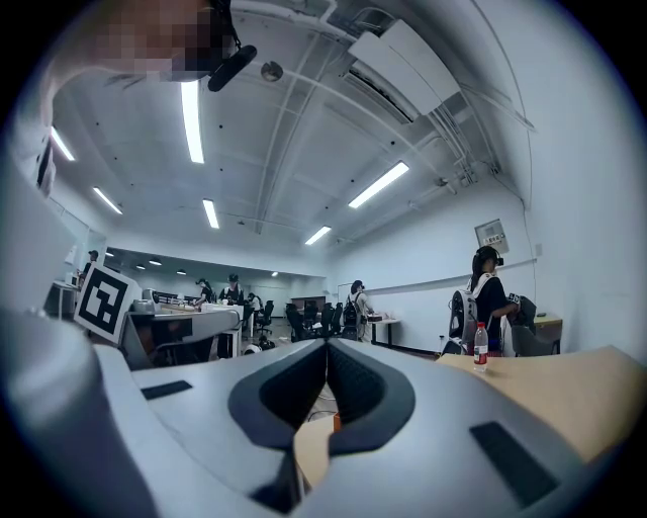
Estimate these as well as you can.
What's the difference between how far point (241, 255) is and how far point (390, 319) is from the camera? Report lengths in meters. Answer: 1.36
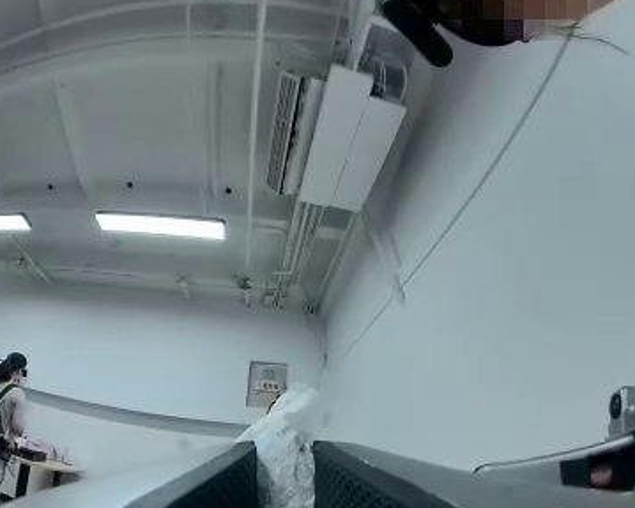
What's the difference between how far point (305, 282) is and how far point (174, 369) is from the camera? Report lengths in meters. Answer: 0.79
